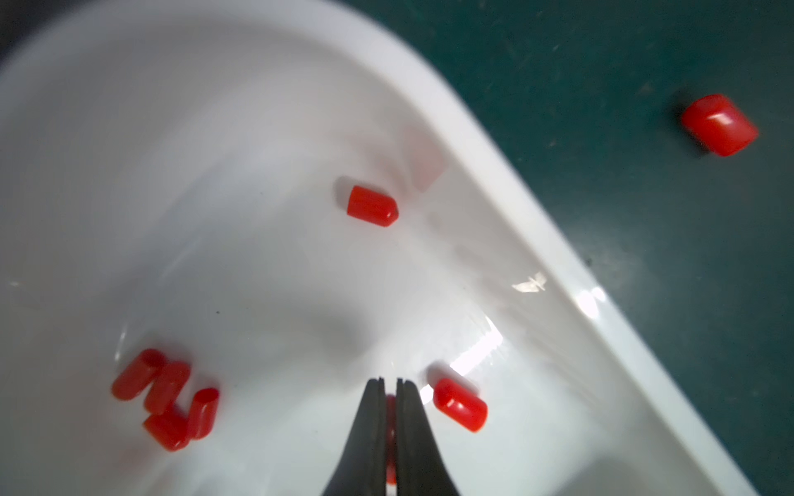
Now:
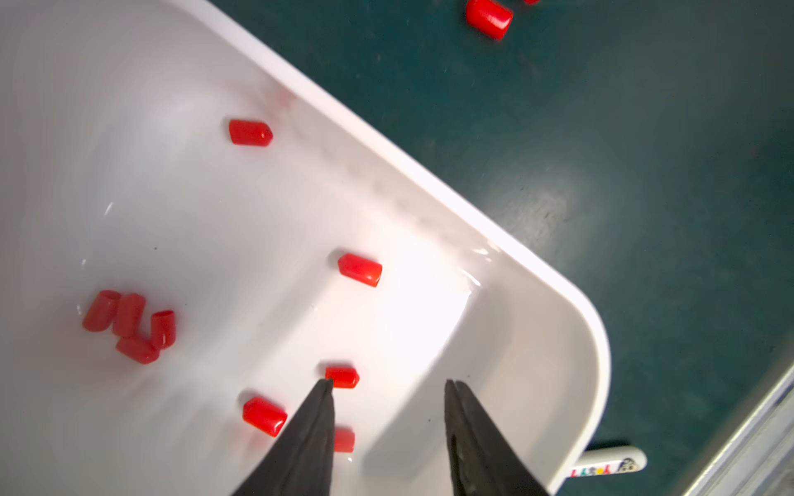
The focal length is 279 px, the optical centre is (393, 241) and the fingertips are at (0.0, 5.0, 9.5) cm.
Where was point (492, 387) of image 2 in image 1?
out of view
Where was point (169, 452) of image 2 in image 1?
out of view
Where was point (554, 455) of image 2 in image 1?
out of view
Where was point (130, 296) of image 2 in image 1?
[175, 363]
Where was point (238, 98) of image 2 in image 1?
[367, 158]
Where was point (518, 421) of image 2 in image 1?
out of view
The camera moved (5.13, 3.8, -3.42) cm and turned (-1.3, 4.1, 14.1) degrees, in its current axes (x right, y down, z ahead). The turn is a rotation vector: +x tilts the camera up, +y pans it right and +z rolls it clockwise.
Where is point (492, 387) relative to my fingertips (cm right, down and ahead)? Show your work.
Same point in image 1: out of view, so can't triangulate
Depth: about 17.2 cm
Right of the camera: about 6.2 cm
Down from the camera: about 8.5 cm
Offset = (right, down, depth) - fingertips = (6.2, 8.5, 17.2) - (0.0, 5.0, 9.5) = (6.2, 3.5, 7.7) cm
Between the fingers? no
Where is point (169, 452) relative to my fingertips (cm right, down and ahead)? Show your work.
Same point in image 1: out of view, so can't triangulate
Depth: about 13.6 cm
Right of the camera: about -10.9 cm
Down from the camera: about 9.7 cm
Offset = (right, down, depth) - fingertips = (-10.9, 9.7, 13.6) - (0.0, 5.0, 9.5) = (-10.9, 4.7, 4.1) cm
Between the fingers? no
